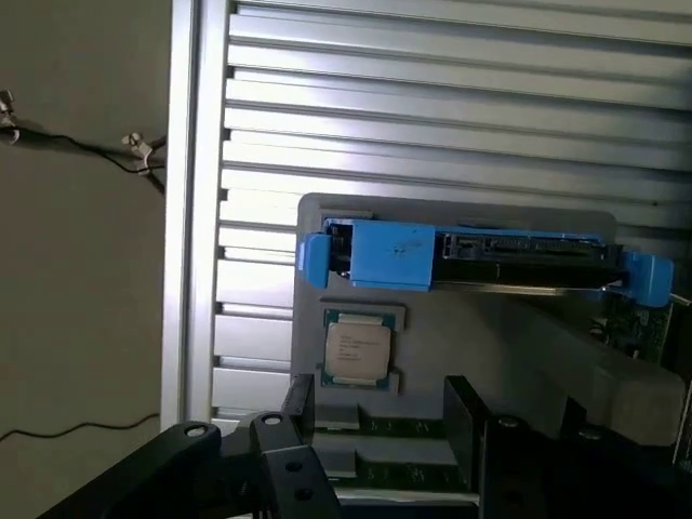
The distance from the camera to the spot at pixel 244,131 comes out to 28.0 centimetres.
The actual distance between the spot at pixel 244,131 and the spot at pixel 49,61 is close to 108.5 centimetres.
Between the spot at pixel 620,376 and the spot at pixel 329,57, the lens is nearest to the spot at pixel 620,376.
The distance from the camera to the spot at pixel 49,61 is 103.4 centimetres.
